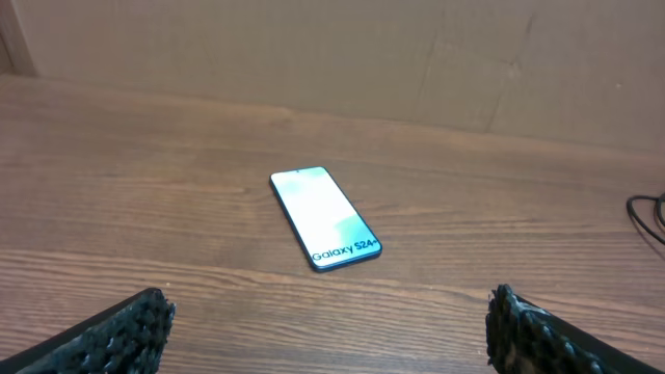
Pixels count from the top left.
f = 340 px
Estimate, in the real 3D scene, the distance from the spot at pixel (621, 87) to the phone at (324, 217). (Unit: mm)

605

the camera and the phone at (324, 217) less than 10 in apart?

no

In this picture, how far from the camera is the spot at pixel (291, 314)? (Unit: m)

0.275

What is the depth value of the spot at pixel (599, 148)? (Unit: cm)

63.9

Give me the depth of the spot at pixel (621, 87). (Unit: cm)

59.1

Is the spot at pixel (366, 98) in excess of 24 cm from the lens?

yes

